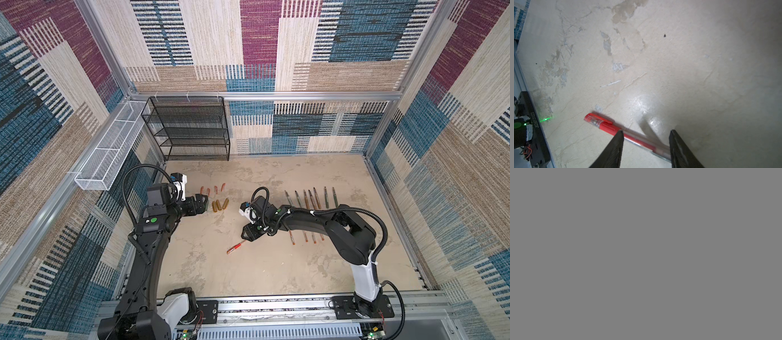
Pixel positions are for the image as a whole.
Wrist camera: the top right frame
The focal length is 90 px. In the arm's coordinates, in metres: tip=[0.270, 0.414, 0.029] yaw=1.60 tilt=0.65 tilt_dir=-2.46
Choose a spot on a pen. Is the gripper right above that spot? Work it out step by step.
Pen: pixel (606, 126)
Spot straight below the gripper: (650, 130)
Error right in the image ≈ -0.059 m
Error up in the image ≈ -0.002 m
Image right, in the arm's axes = (cos(yaw), sin(yaw)) = (cos(1.60), sin(1.60)) = (-0.029, 1.000)
Image up, in the arm's axes = (-sin(yaw), cos(yaw)) = (-1.000, -0.029)
Move = error right × image right + error up × image up = -0.059 × (-0.029, 1.000) + (-0.002) × (-1.000, -0.029) = (0.004, -0.059) m
New position = tip + move = (0.270, 0.414) + (0.004, -0.059) = (0.274, 0.355) m
Distance to move = √(0.004² + (-0.059)²) = 0.059 m
Lined up (within 0.02 m)? 0.059 ≥ 0.02, so no
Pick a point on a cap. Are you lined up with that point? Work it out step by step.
Cap: pixel (593, 119)
Spot straight below the gripper: (650, 130)
Error right in the image ≈ -0.090 m
Error up in the image ≈ 0.002 m
Image right, in the arm's axes = (cos(yaw), sin(yaw)) = (cos(1.60), sin(1.60)) = (-0.029, 1.000)
Image up, in the arm's axes = (-sin(yaw), cos(yaw)) = (-1.000, -0.029)
Move = error right × image right + error up × image up = -0.090 × (-0.029, 1.000) + 0.002 × (-1.000, -0.029) = (0.001, -0.090) m
New position = tip + move = (0.270, 0.414) + (0.001, -0.090) = (0.271, 0.324) m
Distance to move = √(0.001² + (-0.090)²) = 0.090 m
Lined up (within 0.02 m)? 0.090 ≥ 0.02, so no
